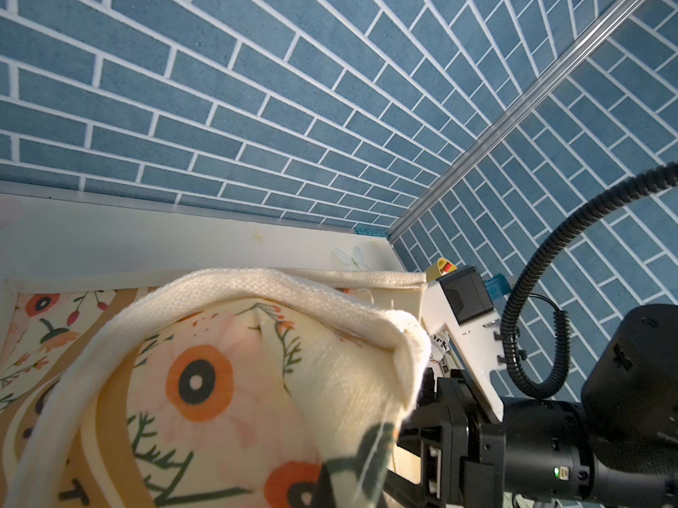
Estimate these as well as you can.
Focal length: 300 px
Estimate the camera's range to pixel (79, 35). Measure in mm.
315 millimetres.
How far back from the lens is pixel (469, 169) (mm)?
809 millimetres.
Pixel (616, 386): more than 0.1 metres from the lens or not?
Yes.
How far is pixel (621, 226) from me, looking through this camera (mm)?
605 millimetres.
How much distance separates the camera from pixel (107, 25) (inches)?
12.5 inches.
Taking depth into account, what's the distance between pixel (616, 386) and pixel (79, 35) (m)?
0.509 metres.
